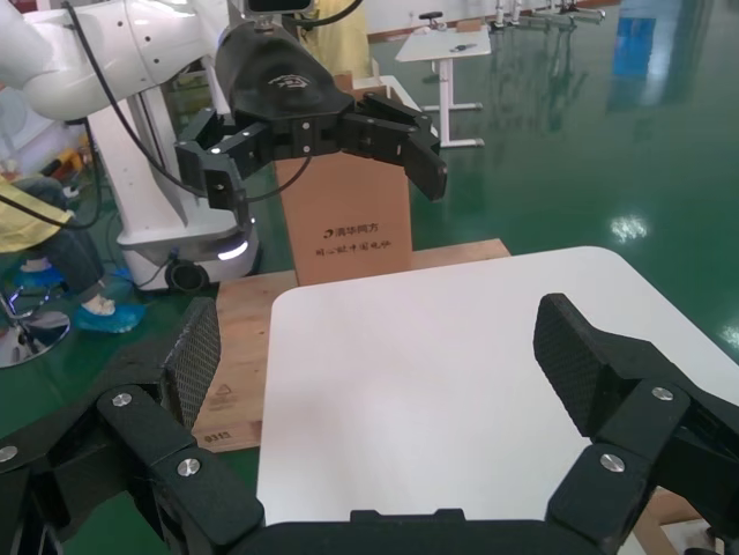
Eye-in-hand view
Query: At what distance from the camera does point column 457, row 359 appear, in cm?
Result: Approx. 66.7 cm
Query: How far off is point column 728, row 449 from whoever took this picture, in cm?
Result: Approx. 9.4 cm
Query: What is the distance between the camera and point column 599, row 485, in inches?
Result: Approx. 3.0 in
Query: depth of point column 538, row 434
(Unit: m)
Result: Approx. 0.560 m
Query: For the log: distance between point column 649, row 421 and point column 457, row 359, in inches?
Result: Approx. 23.1 in
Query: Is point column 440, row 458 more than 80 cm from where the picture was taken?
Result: No
